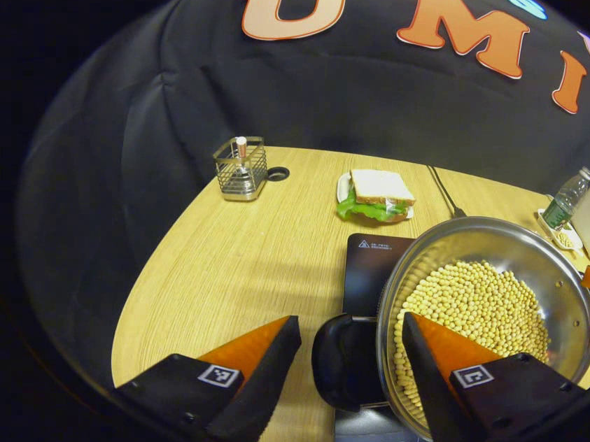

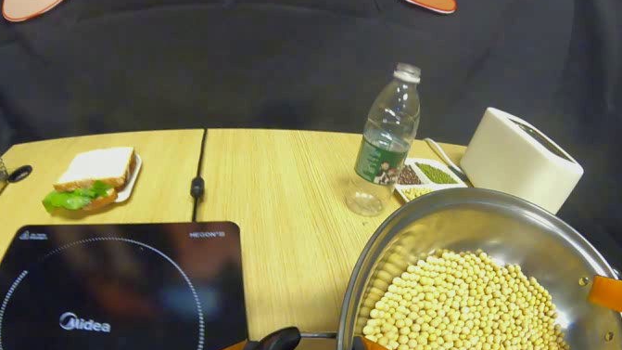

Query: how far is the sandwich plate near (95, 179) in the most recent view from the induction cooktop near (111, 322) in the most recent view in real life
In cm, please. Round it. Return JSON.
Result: {"answer_cm": 22}
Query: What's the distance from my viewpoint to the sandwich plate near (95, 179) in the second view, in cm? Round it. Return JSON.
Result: {"answer_cm": 30}
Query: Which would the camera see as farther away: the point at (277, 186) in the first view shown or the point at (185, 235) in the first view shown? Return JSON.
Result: {"answer": "point at (277, 186) in the first view shown"}
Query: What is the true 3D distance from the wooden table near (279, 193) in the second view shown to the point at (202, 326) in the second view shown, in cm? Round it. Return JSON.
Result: {"answer_cm": 25}
